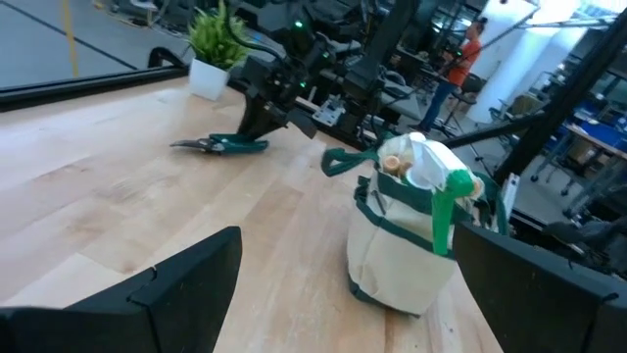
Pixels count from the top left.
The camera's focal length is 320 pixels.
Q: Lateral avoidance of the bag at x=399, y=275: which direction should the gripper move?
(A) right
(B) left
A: B
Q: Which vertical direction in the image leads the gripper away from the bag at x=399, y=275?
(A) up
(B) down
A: A
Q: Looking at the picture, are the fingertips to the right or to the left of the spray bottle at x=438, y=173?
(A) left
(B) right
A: A
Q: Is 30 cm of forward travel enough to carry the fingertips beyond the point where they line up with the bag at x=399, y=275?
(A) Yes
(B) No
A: A
